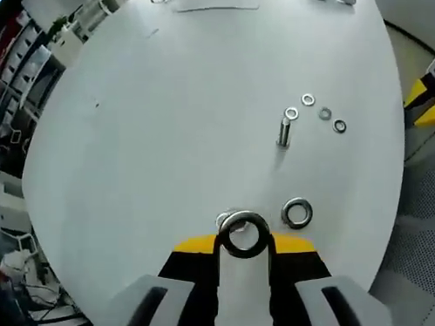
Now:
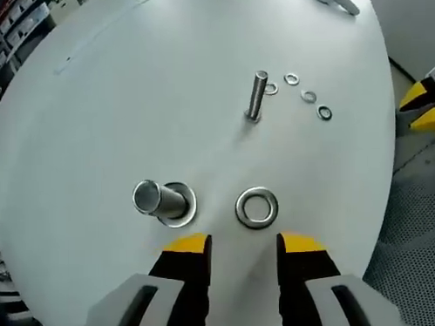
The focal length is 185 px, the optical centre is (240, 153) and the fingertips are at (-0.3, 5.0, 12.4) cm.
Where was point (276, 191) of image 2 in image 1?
[310, 198]
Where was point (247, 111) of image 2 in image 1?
[277, 140]
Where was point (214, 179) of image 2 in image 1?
[263, 197]
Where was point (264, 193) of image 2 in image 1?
[301, 202]
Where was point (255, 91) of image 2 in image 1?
[284, 126]
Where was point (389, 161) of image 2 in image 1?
[399, 157]
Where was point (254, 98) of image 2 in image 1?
[283, 131]
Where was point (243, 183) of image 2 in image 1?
[285, 196]
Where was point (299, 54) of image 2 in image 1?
[309, 70]
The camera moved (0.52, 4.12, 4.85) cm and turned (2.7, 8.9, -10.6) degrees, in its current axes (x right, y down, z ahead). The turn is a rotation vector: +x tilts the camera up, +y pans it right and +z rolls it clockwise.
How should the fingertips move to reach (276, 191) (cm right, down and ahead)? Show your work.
In image 1: (310, 198)
Lens distortion: too large to triangulate
Depth by eye ≈ 15.9 cm
Right of the camera = (x − centre x) × depth ÷ focal length = (276 − 240) × 15.9 ÷ 185 = 3.1 cm
Down from the camera = (y − centre y) × depth ÷ focal length = (191 − 153) × 15.9 ÷ 185 = 3.3 cm
Offset = (right, down, depth) − fingertips = (3.1, 3.3, 15.9) − (-0.3, 5.0, 12.4) = (3.4, -1.7, 3.5) cm
Between the fingers? no
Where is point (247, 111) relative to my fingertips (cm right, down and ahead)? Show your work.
In image 1: (277, 140)
Lens distortion: small
Without the rotation = (277, 140) rotated by (-2.7, -8.9, 10.6) degrees = (249, 153)
Shift in y = 153 − 111 = 42 px
Pixels from centre = 153 − 153 = 0 px
Depth = (focal length × move down − pixels from centre × move ahead) ÷ shift = (185 × 4.12 − 0 × 4.85) ÷ 42 = (762.2 − 0) ÷ 42 = 762.2 ÷ 42 = 18.1 cm
Right of the camera = (x − centre x) × depth ÷ focal length = (247 − 240) × 18.1 ÷ 185 = 0.7 cm
Down from the camera = (y − centre y) × depth ÷ focal length = (111 − 153) × 18.1 ÷ 185 = -4.1 cm
Offset = (right, down, depth) − fingertips = (0.7, -4.1, 18.1) − (-0.3, 5.0, 12.4) = (1.0, -9.1, 5.7) cm
Between the fingers? no
